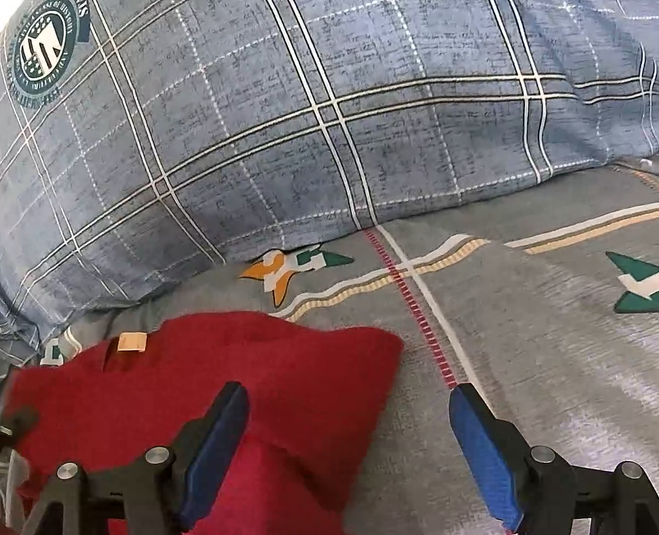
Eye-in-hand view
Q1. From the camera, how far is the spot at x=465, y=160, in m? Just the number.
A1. 0.236

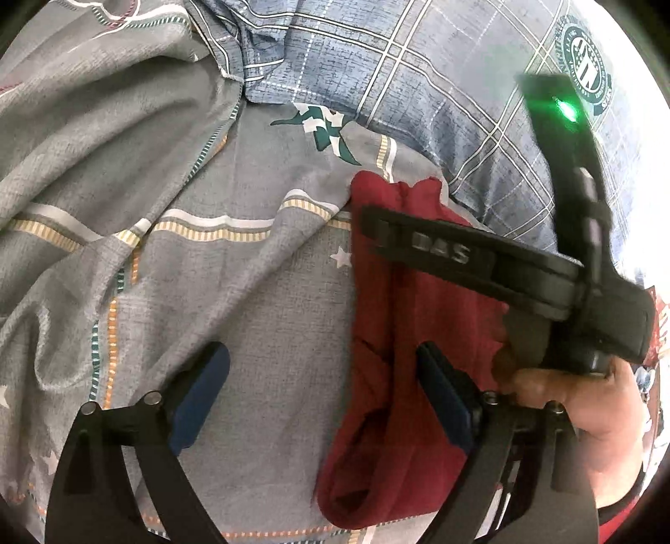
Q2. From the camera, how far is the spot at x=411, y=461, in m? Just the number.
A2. 0.094

